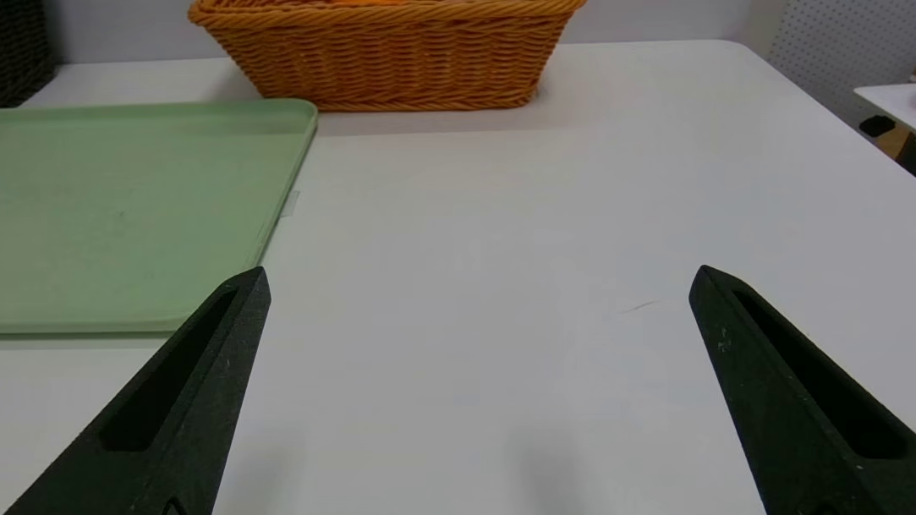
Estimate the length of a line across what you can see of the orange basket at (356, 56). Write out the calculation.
True size ≈ 24.3 cm
Edges: (230, 55), (550, 55)
Size in pixels = 550 − 230 = 320 px
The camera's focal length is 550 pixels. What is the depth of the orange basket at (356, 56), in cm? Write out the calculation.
Depth = focal length × true size / size in pixels = 550 × 24.3 / 320 = 41.8 cm
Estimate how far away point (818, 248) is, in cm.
29.2
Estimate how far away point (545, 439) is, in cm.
21.4
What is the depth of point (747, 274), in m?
0.280
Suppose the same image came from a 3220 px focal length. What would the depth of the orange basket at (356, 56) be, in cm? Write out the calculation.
Depth = focal length × true size / size in pixels = 3220 × 24.3 / 320 = 244.5 cm
